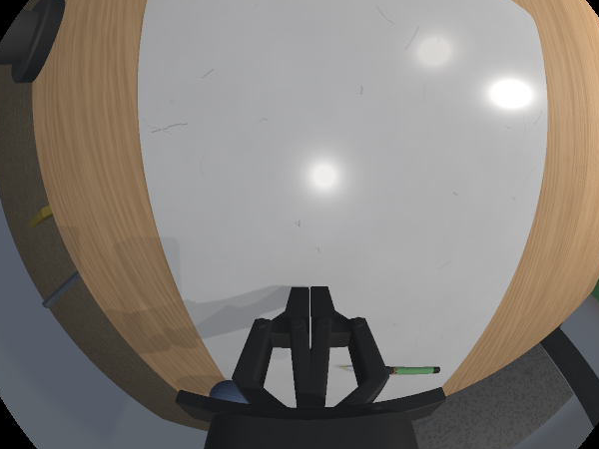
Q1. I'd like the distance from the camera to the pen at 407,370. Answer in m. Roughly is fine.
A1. 0.16 m

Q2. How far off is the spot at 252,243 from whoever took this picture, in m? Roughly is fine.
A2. 0.11 m

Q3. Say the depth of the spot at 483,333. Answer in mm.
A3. 154 mm

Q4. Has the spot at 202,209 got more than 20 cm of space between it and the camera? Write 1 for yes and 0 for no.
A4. 0

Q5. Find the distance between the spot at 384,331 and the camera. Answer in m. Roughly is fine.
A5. 0.14 m

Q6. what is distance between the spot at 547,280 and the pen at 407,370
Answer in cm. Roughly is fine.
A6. 20 cm

